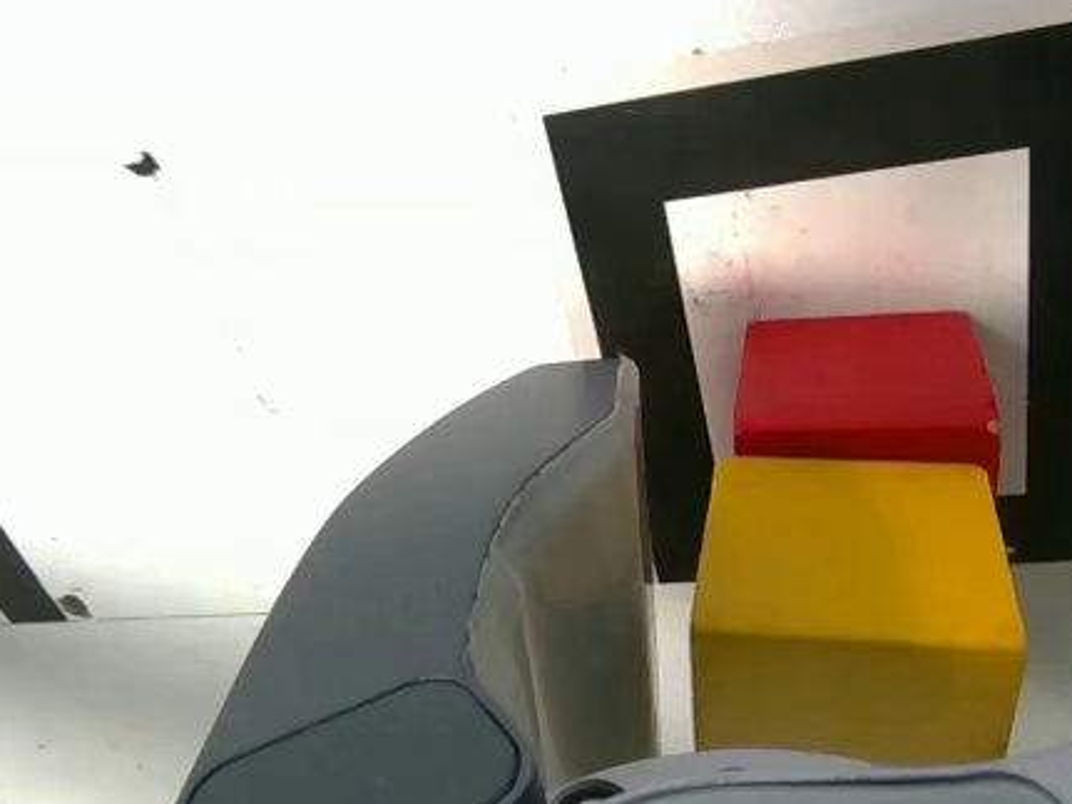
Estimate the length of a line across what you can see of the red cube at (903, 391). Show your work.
Actual span ≈ 4.2 cm
Edges: (742, 366), (998, 406)
Span in the image = √((998 - 742)² + (406 - 366)²) = 259 px
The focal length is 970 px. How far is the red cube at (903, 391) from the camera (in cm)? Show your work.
Depth = focal length × actual span / span in the image = 970 × 4.2 / 259 = 15.7 cm
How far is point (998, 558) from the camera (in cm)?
12.7
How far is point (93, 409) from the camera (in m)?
0.22
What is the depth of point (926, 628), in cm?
11.7
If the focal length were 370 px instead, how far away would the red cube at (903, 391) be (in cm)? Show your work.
Depth = focal length × actual span / span in the image = 370 × 4.2 / 259 = 6.0 cm
